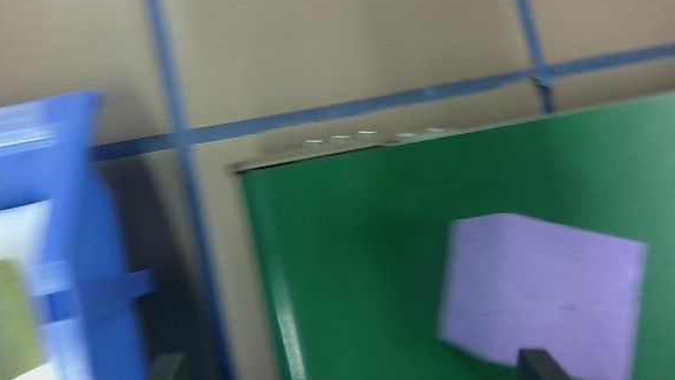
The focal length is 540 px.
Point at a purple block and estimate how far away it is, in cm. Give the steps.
Pixel: (541, 298)
Endpoints: (446, 277), (639, 315)
Span in the image = sqrt((639 - 446)^2 + (315 - 277)^2) = 197 px
Physical span: about 10.2 cm
Distance = focal length * physical span / span in the image = 540 * 10.2 / 197 = 28.0 cm
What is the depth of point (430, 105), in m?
0.352
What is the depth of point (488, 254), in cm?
27.2
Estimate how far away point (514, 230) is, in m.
0.274
